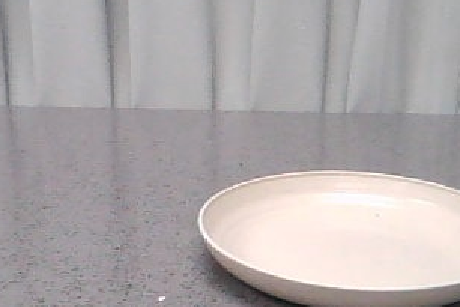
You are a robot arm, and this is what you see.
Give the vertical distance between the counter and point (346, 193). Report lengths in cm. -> 1.7 cm
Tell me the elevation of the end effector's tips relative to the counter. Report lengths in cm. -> 12.9 cm
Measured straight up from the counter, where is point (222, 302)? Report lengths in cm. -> 0.0 cm
